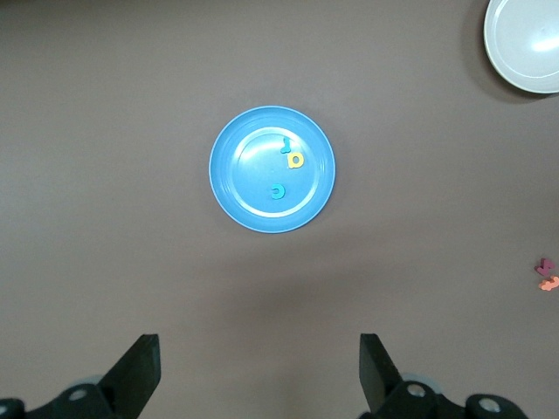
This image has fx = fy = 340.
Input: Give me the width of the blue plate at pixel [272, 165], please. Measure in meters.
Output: 0.197 m.
